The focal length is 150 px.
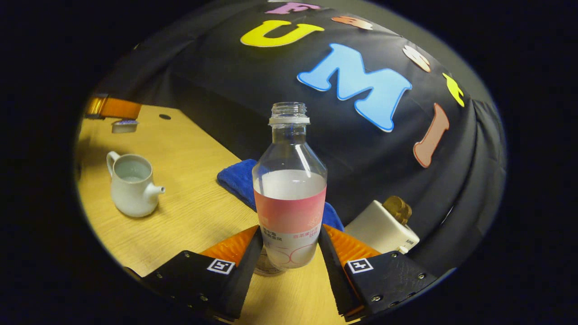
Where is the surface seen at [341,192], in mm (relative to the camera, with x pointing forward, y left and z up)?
(439, -168, -96)

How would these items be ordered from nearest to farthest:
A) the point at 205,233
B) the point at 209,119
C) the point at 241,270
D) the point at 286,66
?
1. the point at 241,270
2. the point at 205,233
3. the point at 286,66
4. the point at 209,119

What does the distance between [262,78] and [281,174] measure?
1.589 feet

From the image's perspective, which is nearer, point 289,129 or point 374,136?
point 289,129

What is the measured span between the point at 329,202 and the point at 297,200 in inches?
16.00

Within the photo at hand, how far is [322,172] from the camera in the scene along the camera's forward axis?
9.6cm

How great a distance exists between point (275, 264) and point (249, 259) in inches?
2.74

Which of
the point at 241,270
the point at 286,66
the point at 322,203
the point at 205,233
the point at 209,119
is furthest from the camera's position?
the point at 209,119

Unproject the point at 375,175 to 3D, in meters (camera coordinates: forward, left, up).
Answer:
(0.410, -0.279, -0.036)

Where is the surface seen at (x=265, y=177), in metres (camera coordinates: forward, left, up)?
(0.090, 0.015, -0.008)

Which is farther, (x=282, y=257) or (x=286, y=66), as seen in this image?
(x=286, y=66)

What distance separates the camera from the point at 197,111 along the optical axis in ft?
1.554

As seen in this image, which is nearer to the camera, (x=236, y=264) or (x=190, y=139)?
(x=236, y=264)

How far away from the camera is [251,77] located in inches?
16.19

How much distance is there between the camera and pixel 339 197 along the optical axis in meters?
0.444

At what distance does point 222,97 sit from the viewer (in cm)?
45.0

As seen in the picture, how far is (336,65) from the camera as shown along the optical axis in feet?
1.148

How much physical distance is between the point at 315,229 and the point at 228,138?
0.482 meters

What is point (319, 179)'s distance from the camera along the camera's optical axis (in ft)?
0.302

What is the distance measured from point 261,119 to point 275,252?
0.428m

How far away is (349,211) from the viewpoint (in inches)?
17.60

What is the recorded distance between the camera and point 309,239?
0.104 metres

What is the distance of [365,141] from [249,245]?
431mm
